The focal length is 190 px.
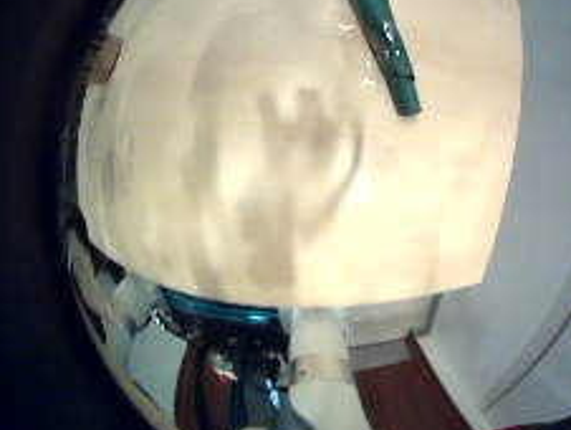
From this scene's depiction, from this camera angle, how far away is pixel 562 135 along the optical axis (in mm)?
105

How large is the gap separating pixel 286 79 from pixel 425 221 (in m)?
0.28

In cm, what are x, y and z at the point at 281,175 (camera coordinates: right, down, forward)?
(-0.6, -4.8, 25.0)

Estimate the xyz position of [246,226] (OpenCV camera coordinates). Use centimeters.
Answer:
(-5.4, 1.5, 28.4)

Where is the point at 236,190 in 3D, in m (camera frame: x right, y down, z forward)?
(-0.066, -0.029, 0.270)

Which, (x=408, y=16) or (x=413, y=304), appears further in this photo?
(x=413, y=304)

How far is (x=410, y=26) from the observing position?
14.0 centimetres

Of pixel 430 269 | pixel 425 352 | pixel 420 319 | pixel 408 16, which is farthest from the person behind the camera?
pixel 420 319

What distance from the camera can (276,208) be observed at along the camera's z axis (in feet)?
0.87

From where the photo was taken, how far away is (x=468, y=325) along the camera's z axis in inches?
26.41

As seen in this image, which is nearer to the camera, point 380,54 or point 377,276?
point 380,54

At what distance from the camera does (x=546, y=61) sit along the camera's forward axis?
0.06 meters

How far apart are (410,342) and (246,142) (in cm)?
171.9

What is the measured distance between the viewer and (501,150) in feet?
0.50

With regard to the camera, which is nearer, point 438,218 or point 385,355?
point 438,218

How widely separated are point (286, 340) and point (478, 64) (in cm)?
65.9

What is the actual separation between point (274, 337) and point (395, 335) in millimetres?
1331

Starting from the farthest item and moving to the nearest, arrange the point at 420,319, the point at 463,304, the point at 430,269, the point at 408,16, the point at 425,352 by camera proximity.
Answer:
the point at 420,319 > the point at 425,352 > the point at 463,304 > the point at 430,269 > the point at 408,16

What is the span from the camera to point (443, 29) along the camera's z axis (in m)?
0.12

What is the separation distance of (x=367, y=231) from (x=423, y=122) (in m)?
0.17

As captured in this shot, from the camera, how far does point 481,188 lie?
0.19 m

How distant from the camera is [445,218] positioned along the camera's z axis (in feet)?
0.72

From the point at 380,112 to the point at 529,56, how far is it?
37.31 inches
